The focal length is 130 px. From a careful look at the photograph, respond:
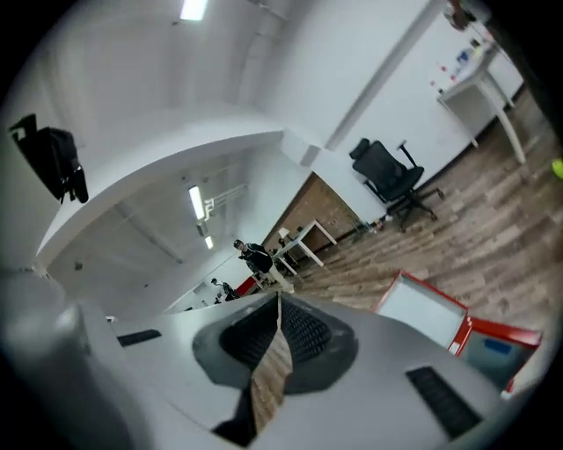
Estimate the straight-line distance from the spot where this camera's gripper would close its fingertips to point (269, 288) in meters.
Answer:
4.761

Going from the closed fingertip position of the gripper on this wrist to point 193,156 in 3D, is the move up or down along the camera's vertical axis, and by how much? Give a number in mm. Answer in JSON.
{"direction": "up", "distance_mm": 814}

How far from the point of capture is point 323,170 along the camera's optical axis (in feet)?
6.653

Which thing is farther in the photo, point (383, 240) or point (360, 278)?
point (383, 240)

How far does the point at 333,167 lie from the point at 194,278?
652.7cm

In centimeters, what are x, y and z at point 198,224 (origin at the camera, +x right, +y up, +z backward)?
(-230.0, 12.3, -339.2)

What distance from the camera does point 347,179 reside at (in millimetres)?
1864

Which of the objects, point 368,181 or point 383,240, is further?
point 383,240

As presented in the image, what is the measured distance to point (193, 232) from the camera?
4.410 m

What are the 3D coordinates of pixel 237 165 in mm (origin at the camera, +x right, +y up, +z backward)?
(-1125, 1680, -3246)

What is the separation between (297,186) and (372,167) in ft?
4.811

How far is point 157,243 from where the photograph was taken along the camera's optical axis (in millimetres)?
3139

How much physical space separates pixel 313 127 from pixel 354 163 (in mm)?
831

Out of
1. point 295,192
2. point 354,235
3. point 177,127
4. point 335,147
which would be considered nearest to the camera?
point 177,127

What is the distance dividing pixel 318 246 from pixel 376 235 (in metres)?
1.746

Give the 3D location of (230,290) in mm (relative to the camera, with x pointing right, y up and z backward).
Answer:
(-1819, -2270, -4483)

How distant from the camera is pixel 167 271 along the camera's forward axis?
15.232 ft

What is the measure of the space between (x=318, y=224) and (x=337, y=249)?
2.265 ft

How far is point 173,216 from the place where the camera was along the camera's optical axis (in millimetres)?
3050

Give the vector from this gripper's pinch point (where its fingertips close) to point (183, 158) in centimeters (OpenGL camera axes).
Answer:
(-96.1, 75.7, -95.9)

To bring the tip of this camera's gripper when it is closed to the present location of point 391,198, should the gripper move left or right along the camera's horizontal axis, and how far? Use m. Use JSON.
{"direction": "right", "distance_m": 1.154}

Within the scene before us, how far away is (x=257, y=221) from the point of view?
446.1 cm

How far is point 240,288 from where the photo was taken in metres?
5.431

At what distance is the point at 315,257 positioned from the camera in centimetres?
249.4

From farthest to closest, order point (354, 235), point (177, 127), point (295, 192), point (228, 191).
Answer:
1. point (228, 191)
2. point (295, 192)
3. point (354, 235)
4. point (177, 127)

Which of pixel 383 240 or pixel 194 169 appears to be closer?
pixel 383 240

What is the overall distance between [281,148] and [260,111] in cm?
91.1
